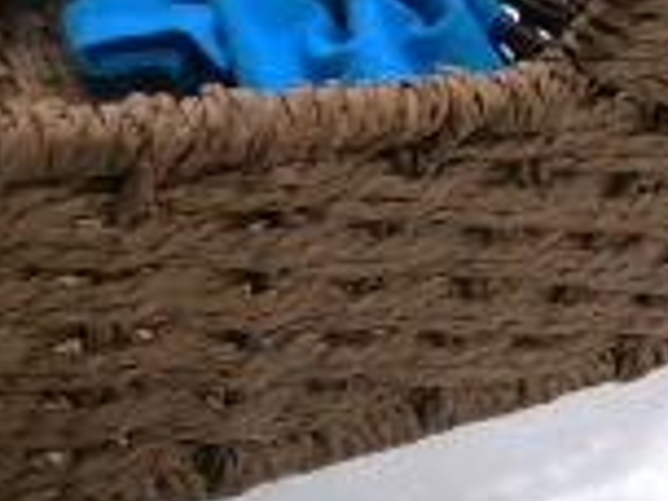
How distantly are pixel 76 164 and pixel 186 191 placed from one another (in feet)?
0.052

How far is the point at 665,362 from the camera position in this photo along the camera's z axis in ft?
0.706

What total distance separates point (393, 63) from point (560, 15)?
4.8 cm

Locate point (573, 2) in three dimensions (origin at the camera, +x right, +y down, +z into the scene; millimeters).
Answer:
(57, -59, 243)

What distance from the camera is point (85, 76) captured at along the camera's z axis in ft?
0.790

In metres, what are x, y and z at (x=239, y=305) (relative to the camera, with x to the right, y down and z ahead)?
(-0.013, 0.008, 0.130)

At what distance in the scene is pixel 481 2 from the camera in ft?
0.823

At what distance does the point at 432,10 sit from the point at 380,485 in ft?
0.411

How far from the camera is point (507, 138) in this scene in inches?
5.59

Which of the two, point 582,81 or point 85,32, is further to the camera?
point 85,32

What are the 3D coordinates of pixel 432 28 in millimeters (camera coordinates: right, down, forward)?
(23, -53, 237)

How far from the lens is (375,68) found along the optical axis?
0.222 m

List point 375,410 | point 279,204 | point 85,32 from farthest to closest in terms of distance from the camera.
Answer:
1. point 85,32
2. point 375,410
3. point 279,204

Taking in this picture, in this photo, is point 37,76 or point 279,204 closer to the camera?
point 279,204

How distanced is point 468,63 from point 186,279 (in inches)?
5.23

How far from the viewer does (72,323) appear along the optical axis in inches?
4.60

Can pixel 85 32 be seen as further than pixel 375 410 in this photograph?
Yes

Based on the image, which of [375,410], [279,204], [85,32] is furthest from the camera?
[85,32]

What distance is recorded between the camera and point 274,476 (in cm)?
16.1

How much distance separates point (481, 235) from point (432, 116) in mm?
33

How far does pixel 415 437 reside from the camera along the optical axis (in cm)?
17.8

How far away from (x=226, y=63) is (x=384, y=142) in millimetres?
126

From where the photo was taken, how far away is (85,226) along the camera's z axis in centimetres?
10.9
